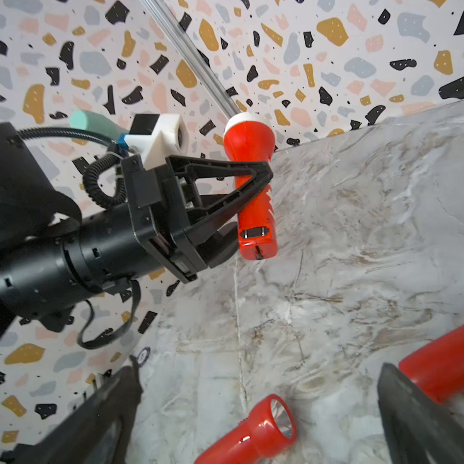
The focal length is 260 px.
the red flashlight at 248,132 along-axis offset from fingertips (mm) ... 174
lateral move to align with the red flashlight at 248,132 (mm; use signs: + is left) ... +10
the red flashlight at 248,132 above/below tool axis (wrist cam) (mm; count down as positive) ... -58
